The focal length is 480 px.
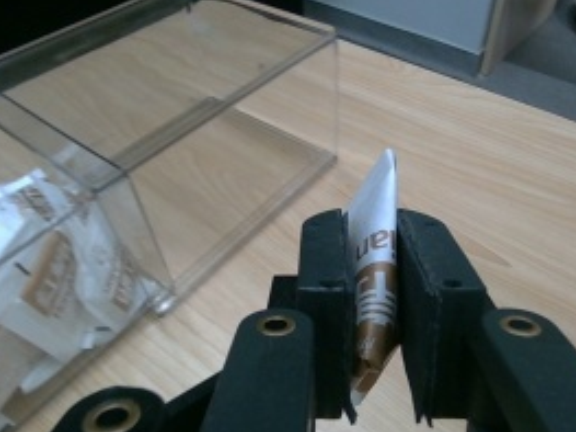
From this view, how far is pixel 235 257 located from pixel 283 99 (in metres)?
0.111

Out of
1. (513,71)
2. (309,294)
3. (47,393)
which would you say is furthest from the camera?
(513,71)

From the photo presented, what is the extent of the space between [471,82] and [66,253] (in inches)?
59.58

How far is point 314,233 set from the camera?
0.095m

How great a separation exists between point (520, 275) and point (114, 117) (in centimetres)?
32.6

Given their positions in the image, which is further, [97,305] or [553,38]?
[553,38]

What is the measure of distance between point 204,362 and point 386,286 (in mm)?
213

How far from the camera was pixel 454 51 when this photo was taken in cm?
151.6

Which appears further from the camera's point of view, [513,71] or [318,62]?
[513,71]

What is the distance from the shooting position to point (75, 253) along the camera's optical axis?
0.267 m

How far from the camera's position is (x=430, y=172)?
0.372 m

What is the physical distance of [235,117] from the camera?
0.270 metres

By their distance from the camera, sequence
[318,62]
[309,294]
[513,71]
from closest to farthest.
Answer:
[309,294] < [318,62] < [513,71]

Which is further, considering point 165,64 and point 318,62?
point 165,64

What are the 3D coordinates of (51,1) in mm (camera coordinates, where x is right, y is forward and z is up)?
(-668, 1409, 611)

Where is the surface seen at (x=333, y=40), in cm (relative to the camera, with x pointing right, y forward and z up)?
(3.1, 31.3, 11.5)

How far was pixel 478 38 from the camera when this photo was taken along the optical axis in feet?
4.752

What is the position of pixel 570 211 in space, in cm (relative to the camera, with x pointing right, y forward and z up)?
(20.8, 33.2, 0.3)

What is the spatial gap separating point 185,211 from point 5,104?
0.388 feet

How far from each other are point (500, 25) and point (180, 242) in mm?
1483

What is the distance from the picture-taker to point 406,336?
0.281 ft

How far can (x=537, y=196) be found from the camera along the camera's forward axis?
1.133 ft

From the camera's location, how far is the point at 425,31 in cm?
153.3
